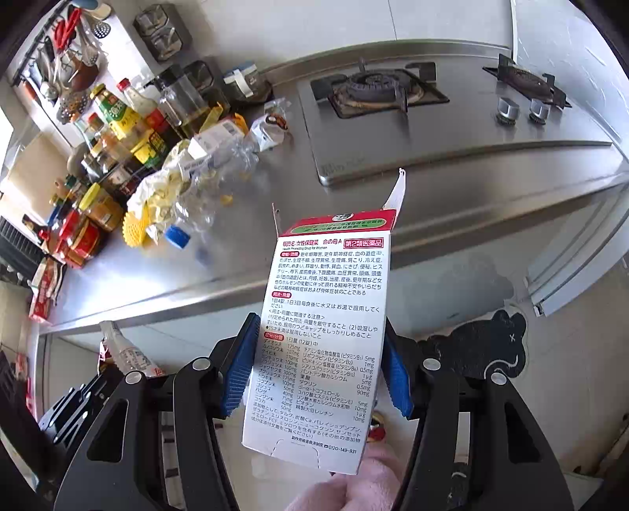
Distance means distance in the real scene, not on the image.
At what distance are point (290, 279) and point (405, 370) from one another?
0.211 feet

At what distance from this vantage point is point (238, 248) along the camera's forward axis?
0.261 meters

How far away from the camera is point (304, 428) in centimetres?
8.4

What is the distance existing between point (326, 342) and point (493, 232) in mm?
214

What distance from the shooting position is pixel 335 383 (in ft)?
0.285

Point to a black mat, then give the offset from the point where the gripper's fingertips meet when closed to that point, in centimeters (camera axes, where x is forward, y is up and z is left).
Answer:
(484, 346), offset (63.0, -32.3, -69.3)

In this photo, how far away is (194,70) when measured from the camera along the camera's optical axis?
0.384 meters

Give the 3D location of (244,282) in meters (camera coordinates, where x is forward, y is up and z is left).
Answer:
(0.236, -0.024, 0.070)

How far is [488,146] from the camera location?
22.5 centimetres

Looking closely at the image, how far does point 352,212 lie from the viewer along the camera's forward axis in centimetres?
24.0

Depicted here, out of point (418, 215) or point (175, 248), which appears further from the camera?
point (175, 248)

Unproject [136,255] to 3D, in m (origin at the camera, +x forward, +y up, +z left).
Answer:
(0.328, 0.005, 0.299)

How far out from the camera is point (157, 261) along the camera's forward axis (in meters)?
0.298

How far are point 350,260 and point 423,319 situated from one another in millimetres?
569

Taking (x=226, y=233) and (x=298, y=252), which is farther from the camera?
(x=226, y=233)

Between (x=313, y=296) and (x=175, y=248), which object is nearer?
(x=313, y=296)

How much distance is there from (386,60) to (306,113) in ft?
1.177

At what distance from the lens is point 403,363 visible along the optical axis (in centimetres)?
7.6
